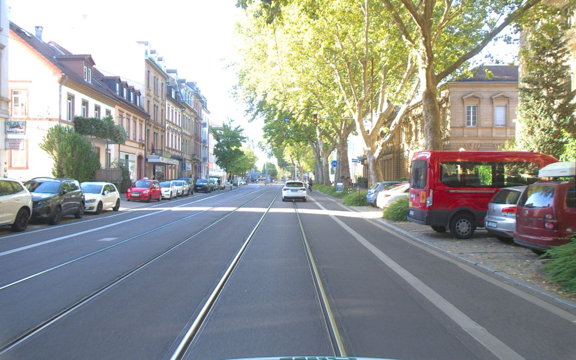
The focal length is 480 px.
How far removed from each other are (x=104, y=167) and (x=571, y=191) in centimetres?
3922

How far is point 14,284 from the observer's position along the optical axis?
7215mm

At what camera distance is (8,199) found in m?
14.8

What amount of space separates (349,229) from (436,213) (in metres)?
2.90

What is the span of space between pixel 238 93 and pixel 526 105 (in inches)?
1232

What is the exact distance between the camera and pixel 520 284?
8.11 m

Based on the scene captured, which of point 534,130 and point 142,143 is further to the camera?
point 142,143

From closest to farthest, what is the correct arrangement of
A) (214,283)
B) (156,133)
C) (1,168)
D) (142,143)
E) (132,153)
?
(214,283), (1,168), (132,153), (142,143), (156,133)

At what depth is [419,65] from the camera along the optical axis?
19.9 metres

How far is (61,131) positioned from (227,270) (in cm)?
2902

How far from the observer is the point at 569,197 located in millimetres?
9590

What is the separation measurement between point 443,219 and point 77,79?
102ft

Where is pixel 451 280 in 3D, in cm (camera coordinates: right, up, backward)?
(258, -161, -787)

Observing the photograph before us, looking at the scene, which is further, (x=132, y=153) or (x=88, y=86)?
(x=132, y=153)

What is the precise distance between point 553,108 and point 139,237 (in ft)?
70.1

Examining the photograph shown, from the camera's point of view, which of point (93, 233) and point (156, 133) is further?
point (156, 133)

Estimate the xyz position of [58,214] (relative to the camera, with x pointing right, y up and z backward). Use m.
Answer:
(-8.93, -1.37, -18.44)

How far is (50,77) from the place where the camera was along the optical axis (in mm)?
32853

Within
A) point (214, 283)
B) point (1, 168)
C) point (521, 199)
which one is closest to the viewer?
point (214, 283)

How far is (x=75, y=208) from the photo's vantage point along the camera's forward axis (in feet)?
66.3

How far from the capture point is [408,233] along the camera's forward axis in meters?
15.7

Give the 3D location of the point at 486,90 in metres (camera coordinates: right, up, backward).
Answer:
(18.63, 7.93, -46.51)

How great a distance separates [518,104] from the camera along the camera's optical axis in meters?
25.4
